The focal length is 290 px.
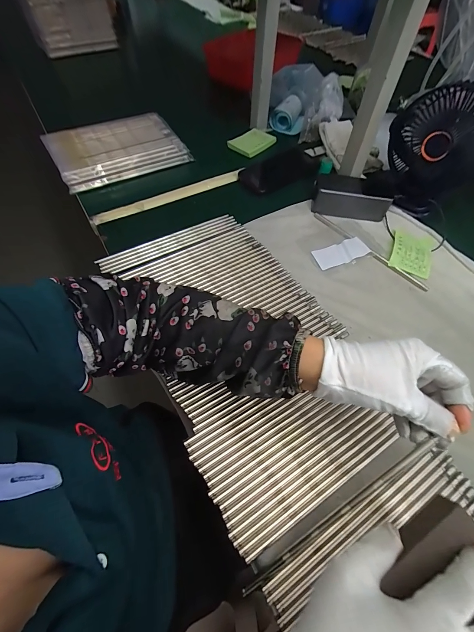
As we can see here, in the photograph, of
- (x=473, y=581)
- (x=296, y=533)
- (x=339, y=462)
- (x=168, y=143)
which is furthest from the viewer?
(x=168, y=143)

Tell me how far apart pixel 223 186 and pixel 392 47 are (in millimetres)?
325

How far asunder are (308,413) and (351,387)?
13.3 cm

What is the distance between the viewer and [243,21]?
1416 millimetres

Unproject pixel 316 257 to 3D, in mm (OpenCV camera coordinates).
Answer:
(132, -97, 482)

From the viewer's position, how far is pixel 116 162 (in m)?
0.595

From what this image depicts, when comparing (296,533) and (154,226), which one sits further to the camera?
(154,226)

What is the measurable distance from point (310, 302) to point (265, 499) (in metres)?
0.259

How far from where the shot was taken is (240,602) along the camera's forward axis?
0.418 metres

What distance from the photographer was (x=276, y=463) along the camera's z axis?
303 mm

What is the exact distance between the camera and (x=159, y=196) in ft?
1.863

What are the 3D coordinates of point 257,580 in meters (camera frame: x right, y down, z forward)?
(0.019, 0.239, 0.255)

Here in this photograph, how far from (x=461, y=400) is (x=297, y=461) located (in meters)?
0.165

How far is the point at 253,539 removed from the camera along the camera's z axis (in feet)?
0.873

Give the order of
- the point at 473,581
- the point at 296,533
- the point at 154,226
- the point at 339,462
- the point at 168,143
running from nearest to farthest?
1. the point at 473,581
2. the point at 296,533
3. the point at 339,462
4. the point at 154,226
5. the point at 168,143

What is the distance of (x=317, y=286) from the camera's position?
44.5 cm

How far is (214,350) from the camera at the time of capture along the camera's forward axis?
0.254 metres

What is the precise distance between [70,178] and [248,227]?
0.353 m

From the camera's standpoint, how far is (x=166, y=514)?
404 mm

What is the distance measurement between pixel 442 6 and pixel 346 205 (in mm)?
547

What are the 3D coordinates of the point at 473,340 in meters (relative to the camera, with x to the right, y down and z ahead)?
(0.329, 0.035, 0.400)

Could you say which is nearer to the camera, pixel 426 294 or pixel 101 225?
pixel 426 294
